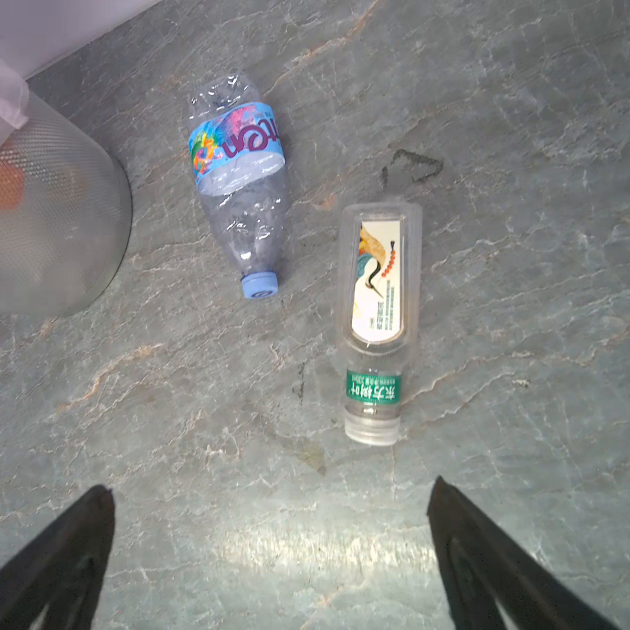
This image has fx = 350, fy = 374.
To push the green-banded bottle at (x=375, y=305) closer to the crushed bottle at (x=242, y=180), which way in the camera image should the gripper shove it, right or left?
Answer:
Left.
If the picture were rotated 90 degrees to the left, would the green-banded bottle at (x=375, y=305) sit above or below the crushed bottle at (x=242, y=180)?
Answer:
Above.
